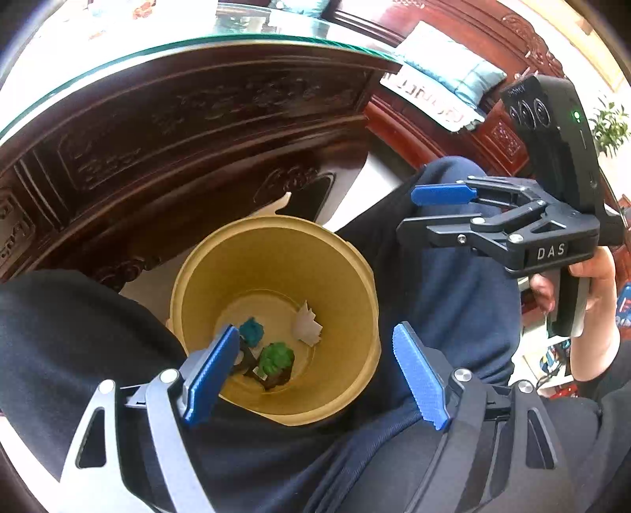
What is the depth value of point column 212, row 395?
=> 7.6 centimeters or so.
Point column 178, row 306 is it farther from camera than point column 235, row 108?
=> Yes.
Is point column 285, row 359 farther from the camera than point column 516, row 244, or is it the other way around?
=> Point column 285, row 359 is the farther one.
what's the gap in depth from point column 167, row 373 to point column 351, row 136
=> 32.2 centimeters behind.
I need the actual distance from point column 167, row 373 to point column 285, row 359, not the on-screen one.
=> It's about 46.1 centimeters.
Straight-line distance, point column 178, row 306 to point column 516, row 244?
=> Approximately 30.6 centimeters.
